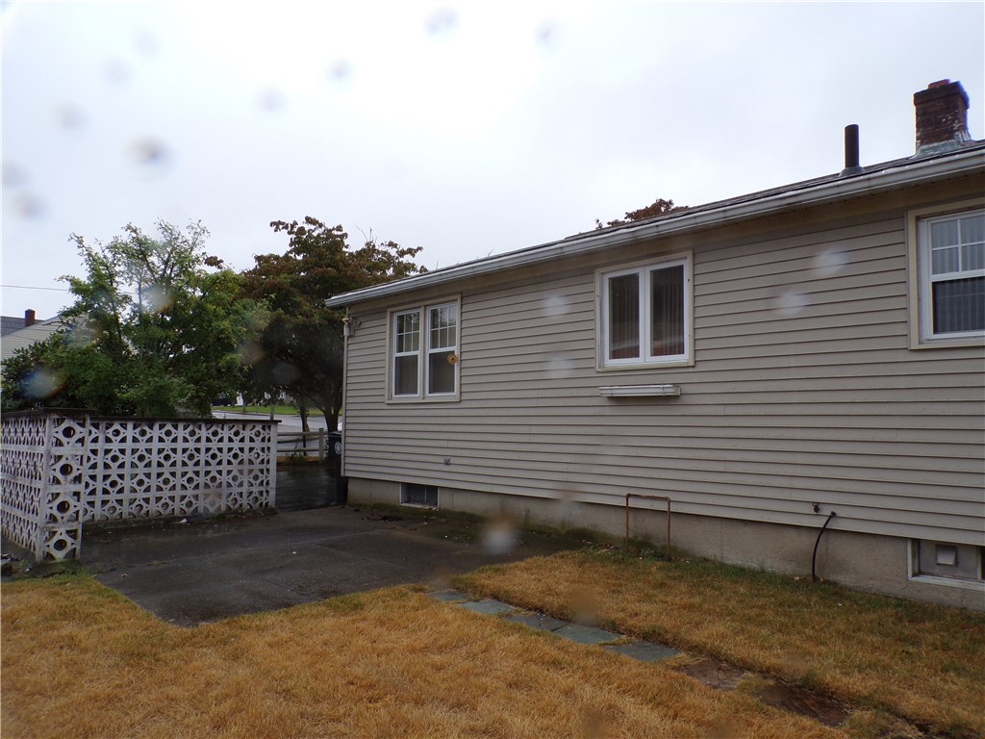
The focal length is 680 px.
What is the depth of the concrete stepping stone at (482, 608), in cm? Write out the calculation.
Edges: (458, 604), (512, 613)
True size: about 38.8 cm
Size in pixels = sqrt((512 - 458)^2 + (613 - 604)^2) = 55 px
Depth = focal length * true size / size in pixels = 680 * 38.8 / 55 = 479.7 cm
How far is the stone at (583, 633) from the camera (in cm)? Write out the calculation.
Edges: (556, 630), (616, 641)
True size: about 37.1 cm
Size in pixels = sqrt((616 - 556)^2 + (641 - 630)^2) = 61 px
Depth = focal length * true size / size in pixels = 680 * 37.1 / 61 = 413.6 cm
